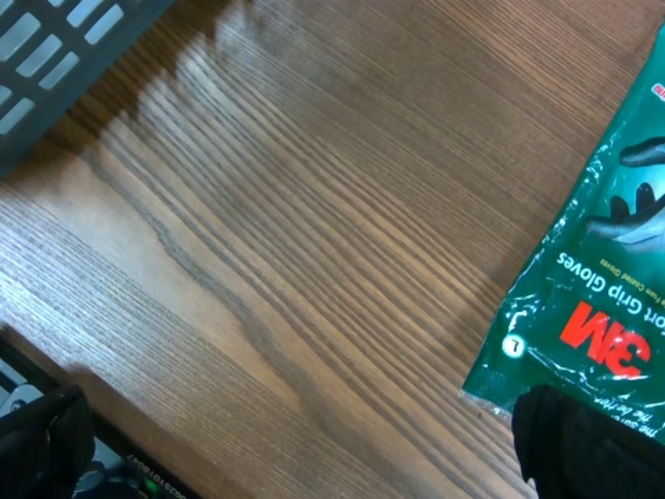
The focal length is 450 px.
From the end effector fingertips to the packet @ (631, 289) it is 28.2 centimetres.
